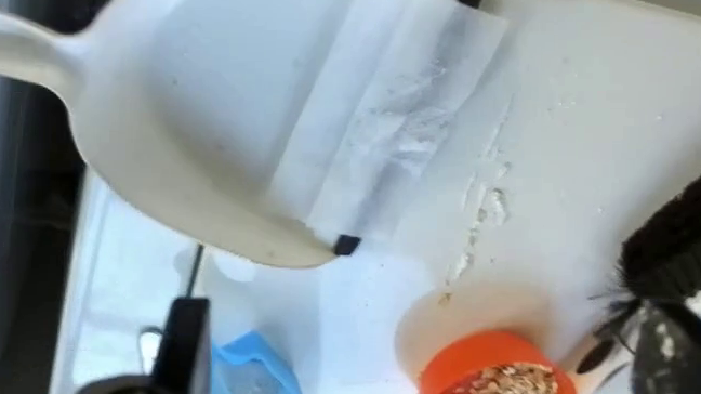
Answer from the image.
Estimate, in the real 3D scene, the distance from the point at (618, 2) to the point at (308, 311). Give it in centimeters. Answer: approximately 28.1 cm
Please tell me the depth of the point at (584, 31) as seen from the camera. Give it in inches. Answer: approximately 19.9 in
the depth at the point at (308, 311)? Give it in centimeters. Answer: approximately 56.8 cm
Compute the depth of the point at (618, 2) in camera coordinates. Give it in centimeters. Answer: approximately 50.0 cm
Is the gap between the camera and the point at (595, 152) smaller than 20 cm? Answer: no
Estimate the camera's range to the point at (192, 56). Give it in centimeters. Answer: approximately 43.9 cm
